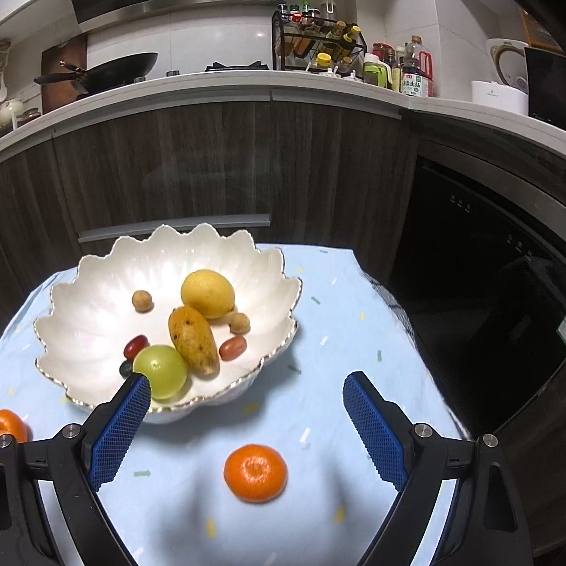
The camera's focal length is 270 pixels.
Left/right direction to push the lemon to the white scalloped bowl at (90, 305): left.
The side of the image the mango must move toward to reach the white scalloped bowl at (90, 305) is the left.
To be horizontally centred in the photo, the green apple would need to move right.
